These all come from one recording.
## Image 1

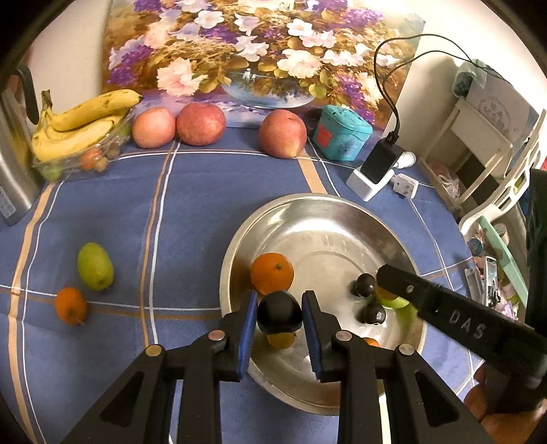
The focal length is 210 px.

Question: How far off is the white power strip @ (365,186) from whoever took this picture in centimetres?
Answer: 29.9

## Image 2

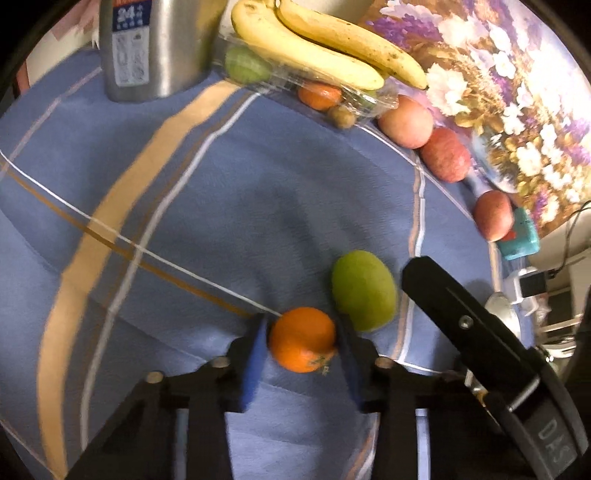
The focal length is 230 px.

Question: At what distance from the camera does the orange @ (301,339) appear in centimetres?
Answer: 10.4

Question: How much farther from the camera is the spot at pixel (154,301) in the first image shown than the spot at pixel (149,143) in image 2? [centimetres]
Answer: 3.8

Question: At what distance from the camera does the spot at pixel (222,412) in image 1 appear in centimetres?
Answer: 12.7

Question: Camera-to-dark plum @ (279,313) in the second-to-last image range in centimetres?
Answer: 10.9

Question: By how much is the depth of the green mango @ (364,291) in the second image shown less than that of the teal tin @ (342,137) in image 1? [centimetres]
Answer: 18.5

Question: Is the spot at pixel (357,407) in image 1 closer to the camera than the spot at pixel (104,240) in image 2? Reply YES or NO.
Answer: YES

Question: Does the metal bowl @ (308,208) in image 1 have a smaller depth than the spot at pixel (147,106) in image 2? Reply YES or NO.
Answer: NO

